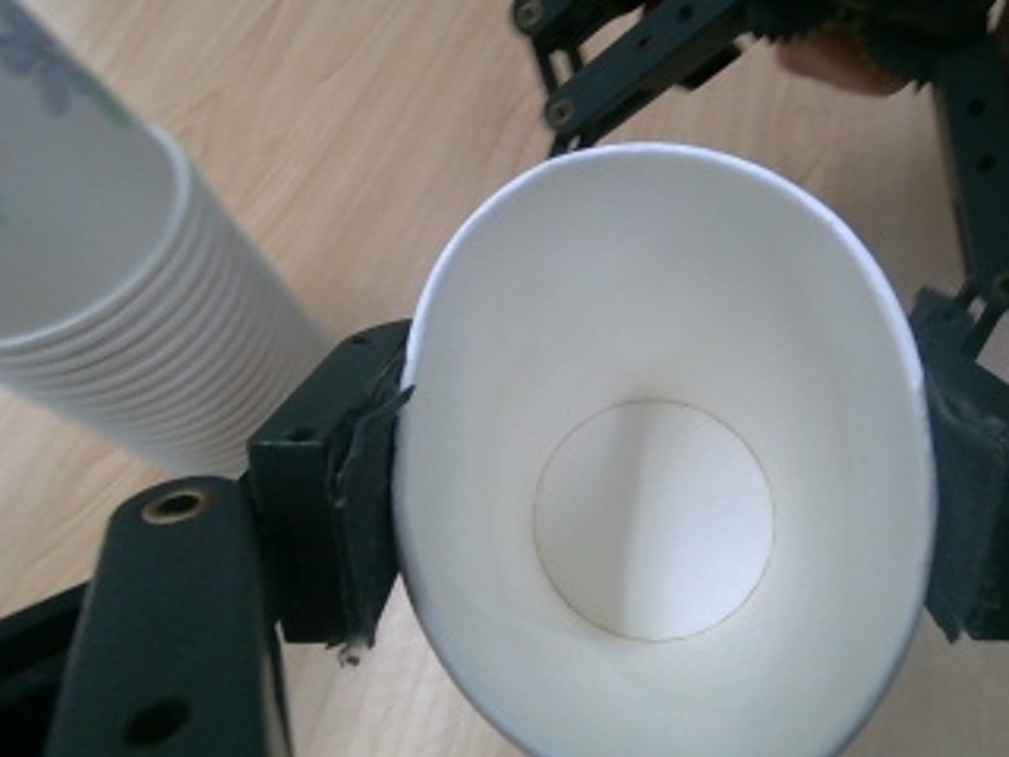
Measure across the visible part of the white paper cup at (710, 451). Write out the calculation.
Actual size ≈ 6.5 cm
Edge pixels: (398, 451), (928, 451)
Apparent size = 928 - 398 = 530 px
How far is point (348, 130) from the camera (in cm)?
31.3
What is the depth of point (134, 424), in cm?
18.8
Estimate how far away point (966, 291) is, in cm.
14.4
